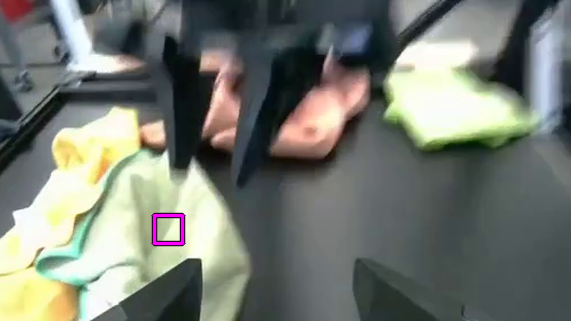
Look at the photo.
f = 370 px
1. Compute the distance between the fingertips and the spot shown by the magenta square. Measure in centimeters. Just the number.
22.3
